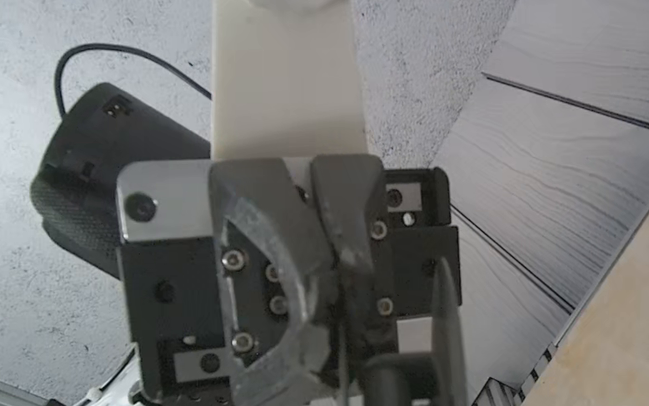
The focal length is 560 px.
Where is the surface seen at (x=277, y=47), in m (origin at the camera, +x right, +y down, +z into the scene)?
(-0.010, -0.038, 0.166)

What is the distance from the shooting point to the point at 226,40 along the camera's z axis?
6.56 inches

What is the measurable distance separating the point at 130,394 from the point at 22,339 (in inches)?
16.45

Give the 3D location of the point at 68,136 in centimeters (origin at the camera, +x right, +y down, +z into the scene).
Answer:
(-9.1, -2.1, 24.8)

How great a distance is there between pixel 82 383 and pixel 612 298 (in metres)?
0.606

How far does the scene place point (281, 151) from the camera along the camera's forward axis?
0.544 ft

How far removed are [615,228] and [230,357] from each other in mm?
578

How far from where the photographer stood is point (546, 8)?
573mm

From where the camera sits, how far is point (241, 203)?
13.9cm

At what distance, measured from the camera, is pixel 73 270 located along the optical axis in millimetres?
687

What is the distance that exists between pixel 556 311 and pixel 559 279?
3.8 cm

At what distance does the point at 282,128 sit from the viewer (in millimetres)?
166

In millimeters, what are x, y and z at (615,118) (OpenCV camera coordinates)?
(321, -89, 580)

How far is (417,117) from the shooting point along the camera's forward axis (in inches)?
24.25

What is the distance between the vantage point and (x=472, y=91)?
23.74 inches

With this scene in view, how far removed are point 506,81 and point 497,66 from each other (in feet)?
0.057

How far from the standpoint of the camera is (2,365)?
72.3cm
